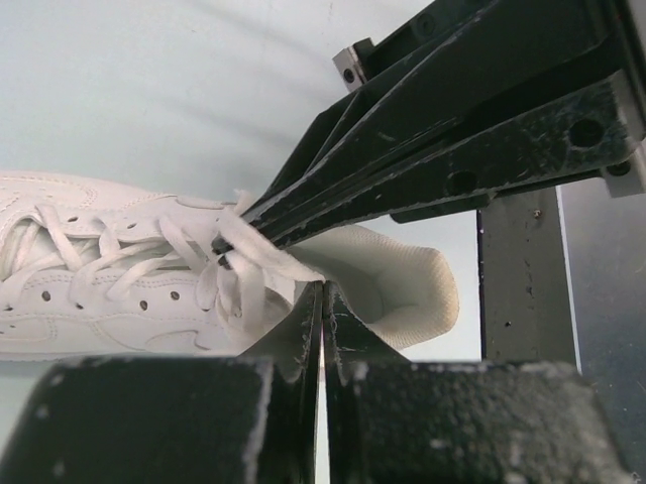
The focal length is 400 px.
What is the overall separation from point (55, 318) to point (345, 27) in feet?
1.134

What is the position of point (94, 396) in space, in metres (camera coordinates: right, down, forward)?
(-0.019, 0.013, 0.033)

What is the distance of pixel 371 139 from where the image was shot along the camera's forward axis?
0.383 ft

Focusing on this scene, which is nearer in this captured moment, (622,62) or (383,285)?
(622,62)

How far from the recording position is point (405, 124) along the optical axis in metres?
0.114

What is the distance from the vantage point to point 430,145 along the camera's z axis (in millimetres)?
116

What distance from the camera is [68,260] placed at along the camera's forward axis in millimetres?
160

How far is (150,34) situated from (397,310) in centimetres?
26.2

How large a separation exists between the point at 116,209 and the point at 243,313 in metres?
0.088

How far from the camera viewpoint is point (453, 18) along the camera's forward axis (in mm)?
120

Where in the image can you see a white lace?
(273,264)

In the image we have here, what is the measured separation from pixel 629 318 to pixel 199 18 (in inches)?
21.20

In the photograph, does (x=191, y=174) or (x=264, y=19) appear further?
(x=264, y=19)

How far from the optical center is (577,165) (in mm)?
104

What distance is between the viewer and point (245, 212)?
0.463ft

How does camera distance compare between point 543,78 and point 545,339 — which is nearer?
point 543,78

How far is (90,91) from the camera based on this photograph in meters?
0.256

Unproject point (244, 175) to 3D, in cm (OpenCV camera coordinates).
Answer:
(-6.0, -5.1, 28.9)
